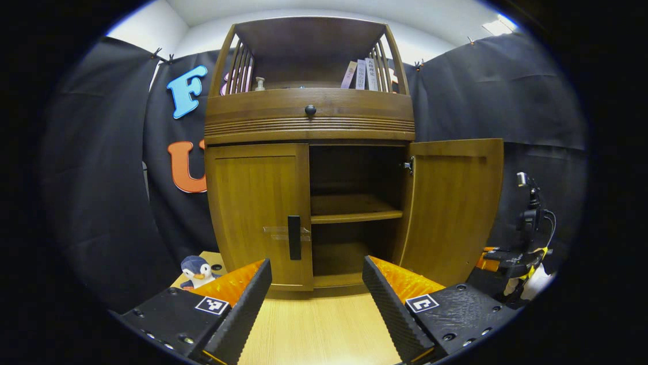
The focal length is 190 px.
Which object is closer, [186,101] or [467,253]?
[467,253]

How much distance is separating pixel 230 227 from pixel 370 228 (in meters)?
0.558

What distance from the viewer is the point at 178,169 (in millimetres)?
713

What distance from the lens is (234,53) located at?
1.451 ft

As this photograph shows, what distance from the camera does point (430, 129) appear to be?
1021 millimetres

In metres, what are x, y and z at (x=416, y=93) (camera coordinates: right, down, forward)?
(0.635, -0.681, 0.999)

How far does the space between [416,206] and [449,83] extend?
0.991 meters

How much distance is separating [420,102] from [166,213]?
1.732 metres

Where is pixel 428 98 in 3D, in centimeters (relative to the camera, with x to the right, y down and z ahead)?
(70.9, -63.7, 97.7)

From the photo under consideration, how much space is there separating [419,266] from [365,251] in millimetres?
362

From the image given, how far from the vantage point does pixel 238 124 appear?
378 millimetres

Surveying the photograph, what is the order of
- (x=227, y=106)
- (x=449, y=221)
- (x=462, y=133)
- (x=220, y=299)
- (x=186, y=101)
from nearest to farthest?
1. (x=220, y=299)
2. (x=449, y=221)
3. (x=227, y=106)
4. (x=186, y=101)
5. (x=462, y=133)

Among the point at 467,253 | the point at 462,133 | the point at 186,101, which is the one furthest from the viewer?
the point at 462,133

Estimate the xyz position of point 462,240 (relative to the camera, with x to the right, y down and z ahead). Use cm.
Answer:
(25.3, 12.0, 24.9)

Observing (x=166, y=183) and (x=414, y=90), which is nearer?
(x=166, y=183)

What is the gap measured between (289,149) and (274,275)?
41.8 centimetres

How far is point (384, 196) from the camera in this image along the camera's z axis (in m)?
0.602

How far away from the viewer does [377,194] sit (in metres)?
0.671

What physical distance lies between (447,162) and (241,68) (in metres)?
0.753

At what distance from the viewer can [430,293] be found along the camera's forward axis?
7.1 cm

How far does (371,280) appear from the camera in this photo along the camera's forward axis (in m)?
0.122

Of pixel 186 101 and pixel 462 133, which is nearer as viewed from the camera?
pixel 186 101

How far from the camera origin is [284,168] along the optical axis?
0.412 meters
